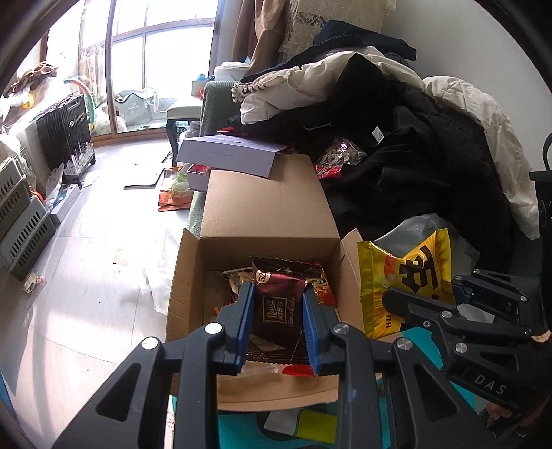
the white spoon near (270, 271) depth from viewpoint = Not in this picture
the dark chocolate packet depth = 11 cm
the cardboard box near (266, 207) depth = 36 cm
